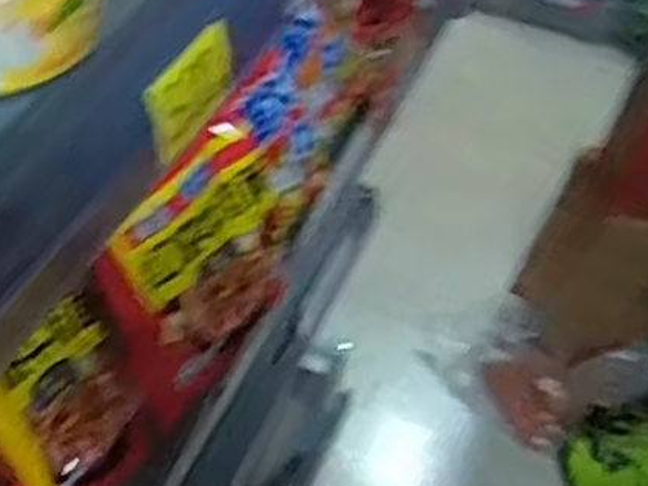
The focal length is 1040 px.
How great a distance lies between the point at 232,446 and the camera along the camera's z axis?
147.1 cm

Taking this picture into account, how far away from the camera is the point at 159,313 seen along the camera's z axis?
65.4 centimetres

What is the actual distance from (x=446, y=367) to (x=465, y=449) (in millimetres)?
225

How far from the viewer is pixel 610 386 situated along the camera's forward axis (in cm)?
210.4

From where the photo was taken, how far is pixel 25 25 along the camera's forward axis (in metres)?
0.290

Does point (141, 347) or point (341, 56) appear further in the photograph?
point (341, 56)

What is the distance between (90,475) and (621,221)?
1.937 m

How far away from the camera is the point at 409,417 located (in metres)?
2.341

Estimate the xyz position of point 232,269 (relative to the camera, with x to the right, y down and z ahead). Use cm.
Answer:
(-6.2, 1.8, 70.9)

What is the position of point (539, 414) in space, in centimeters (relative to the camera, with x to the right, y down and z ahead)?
(39.9, 33.7, 216.8)

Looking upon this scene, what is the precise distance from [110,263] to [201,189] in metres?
0.086

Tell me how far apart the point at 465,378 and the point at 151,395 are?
165.7 centimetres

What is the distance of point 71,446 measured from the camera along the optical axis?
600mm

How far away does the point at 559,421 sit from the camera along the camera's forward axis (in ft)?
7.055

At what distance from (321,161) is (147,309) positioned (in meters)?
0.331

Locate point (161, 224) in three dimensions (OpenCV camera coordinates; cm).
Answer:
(-10.1, -1.2, 65.2)

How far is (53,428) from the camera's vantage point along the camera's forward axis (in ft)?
1.945

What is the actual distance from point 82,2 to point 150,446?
0.403 metres

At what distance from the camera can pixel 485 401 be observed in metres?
2.217
